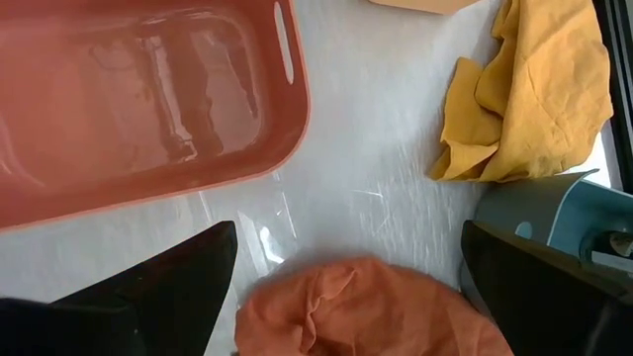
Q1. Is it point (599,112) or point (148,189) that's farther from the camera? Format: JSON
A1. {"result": "point (599,112)"}

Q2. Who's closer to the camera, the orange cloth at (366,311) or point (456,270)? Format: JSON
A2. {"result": "orange cloth at (366,311)"}

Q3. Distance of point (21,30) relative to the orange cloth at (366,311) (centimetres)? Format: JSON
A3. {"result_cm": 41.0}

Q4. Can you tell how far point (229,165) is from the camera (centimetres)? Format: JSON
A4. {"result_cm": 30.1}

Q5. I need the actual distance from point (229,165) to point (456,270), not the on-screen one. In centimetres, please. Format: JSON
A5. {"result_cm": 28.8}

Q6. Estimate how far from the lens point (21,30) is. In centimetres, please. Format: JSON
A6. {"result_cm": 27.6}

